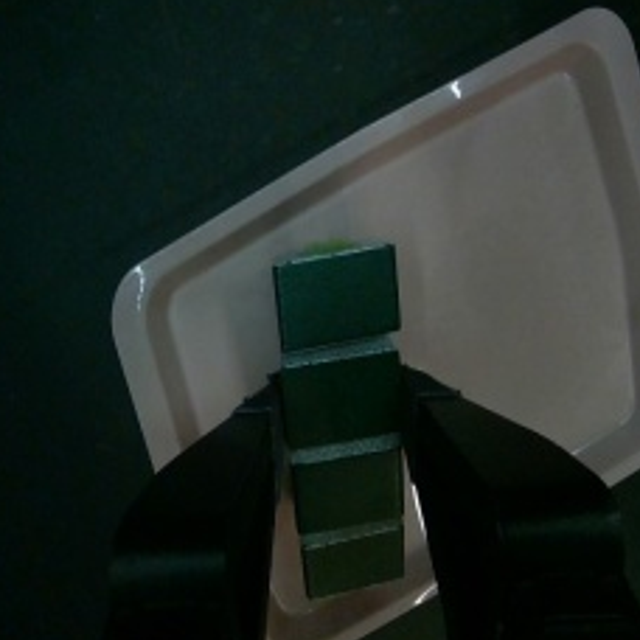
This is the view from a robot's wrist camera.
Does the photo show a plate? Yep.
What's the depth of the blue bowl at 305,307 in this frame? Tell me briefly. This image doesn't seem to have a blue bowl in it.
